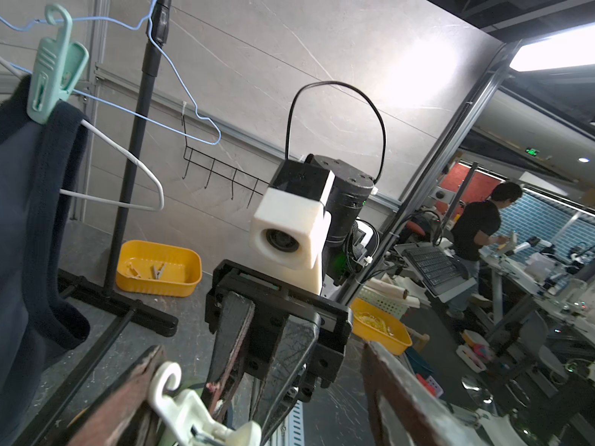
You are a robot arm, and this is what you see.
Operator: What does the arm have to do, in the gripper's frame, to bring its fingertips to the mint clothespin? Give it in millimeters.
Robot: left by 132mm, up by 99mm and forward by 128mm
